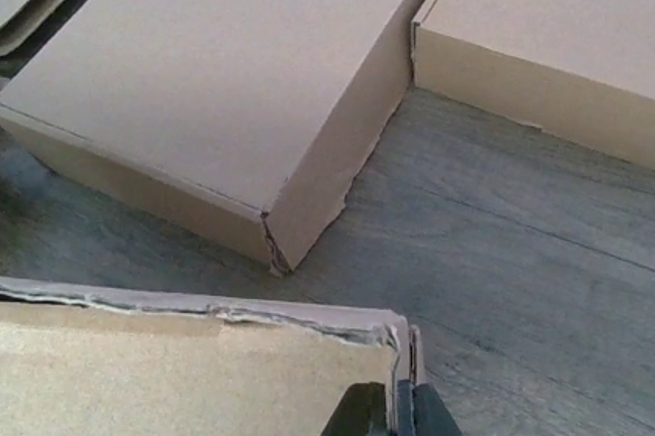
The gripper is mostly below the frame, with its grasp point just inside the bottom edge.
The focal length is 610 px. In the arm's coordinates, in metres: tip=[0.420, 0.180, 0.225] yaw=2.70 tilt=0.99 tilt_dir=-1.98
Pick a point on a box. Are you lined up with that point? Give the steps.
Box: at (629, 67)
Going straight down, the gripper lands at: (389, 420)
Offset right in the image: about 0.125 m
Offset up in the image: about 0.216 m
Image right, in the arm's axes = (cos(yaw), sin(yaw)) = (cos(2.70), sin(2.70)) = (-0.904, 0.427)
Image up, in the arm's axes = (-sin(yaw), cos(yaw)) = (-0.427, -0.904)
Move = offset right * image right + offset up * image up = 0.125 * (-0.904, 0.427) + 0.216 * (-0.427, -0.904) = (-0.205, -0.142) m
New position = tip + move = (0.420, 0.180) + (-0.205, -0.142) = (0.215, 0.038) m
Distance to move = sqrt((-0.205)^2 + (-0.142)^2) = 0.249 m
Lined up (within 0.02 m)? 0.249 >= 0.02, so no
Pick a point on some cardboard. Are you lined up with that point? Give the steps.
Cardboard: at (221, 91)
Going straight down, the gripper lands at: (389, 420)
Offset right in the image: about -0.097 m
Offset up in the image: about 0.202 m
Image right, in the arm's axes = (cos(yaw), sin(yaw)) = (cos(2.70), sin(2.70)) = (-0.904, 0.427)
Image up, in the arm's axes = (-sin(yaw), cos(yaw)) = (-0.427, -0.904)
Move = offset right * image right + offset up * image up = -0.097 * (-0.904, 0.427) + 0.202 * (-0.427, -0.904) = (0.001, -0.224) m
New position = tip + move = (0.420, 0.180) + (0.001, -0.224) = (0.421, -0.044) m
Distance to move = sqrt(0.001^2 + (-0.224)^2) = 0.224 m
Lined up (within 0.02 m)? 0.224 >= 0.02, so no
